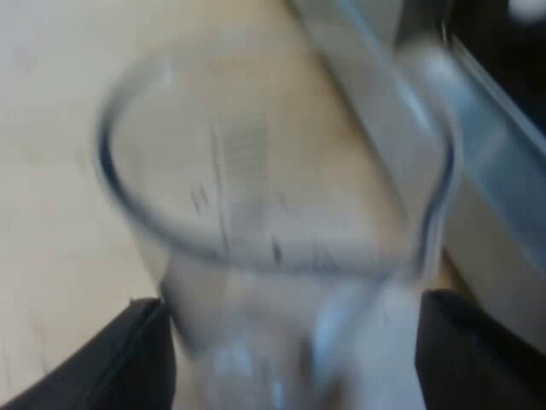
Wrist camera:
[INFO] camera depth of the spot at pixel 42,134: 23cm
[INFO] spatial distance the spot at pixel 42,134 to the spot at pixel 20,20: 10cm
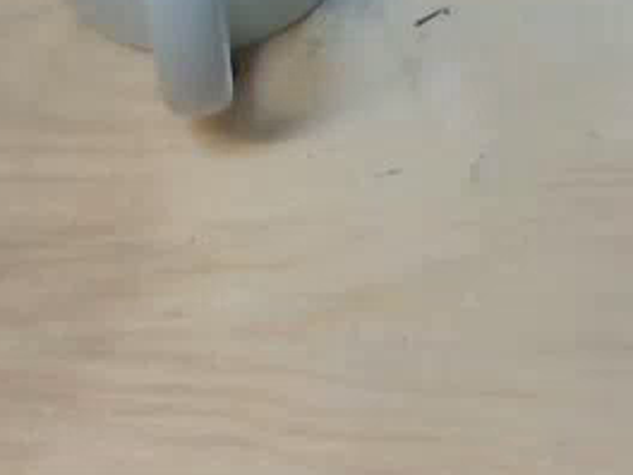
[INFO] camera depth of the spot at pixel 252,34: 37cm
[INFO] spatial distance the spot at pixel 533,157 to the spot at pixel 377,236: 4cm
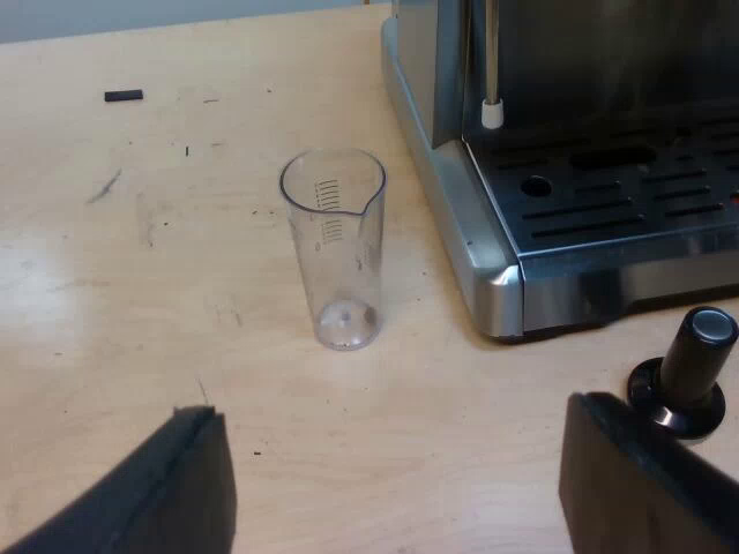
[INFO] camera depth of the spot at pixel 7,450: 37cm
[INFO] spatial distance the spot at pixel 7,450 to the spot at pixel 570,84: 39cm
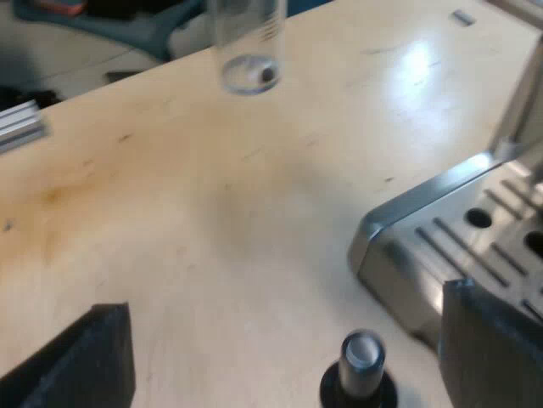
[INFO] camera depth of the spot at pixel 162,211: 47cm
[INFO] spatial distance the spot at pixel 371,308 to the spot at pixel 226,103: 29cm
